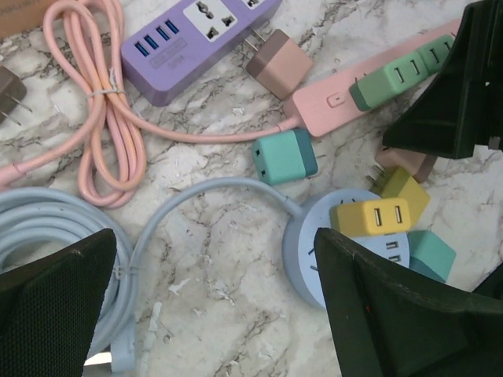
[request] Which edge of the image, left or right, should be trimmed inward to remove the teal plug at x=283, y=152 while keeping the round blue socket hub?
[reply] Left
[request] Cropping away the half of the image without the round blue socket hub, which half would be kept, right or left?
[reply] Right
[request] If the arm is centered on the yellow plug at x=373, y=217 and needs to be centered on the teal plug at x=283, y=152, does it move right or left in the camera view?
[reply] Left
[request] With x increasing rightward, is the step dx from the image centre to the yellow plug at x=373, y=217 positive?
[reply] Yes
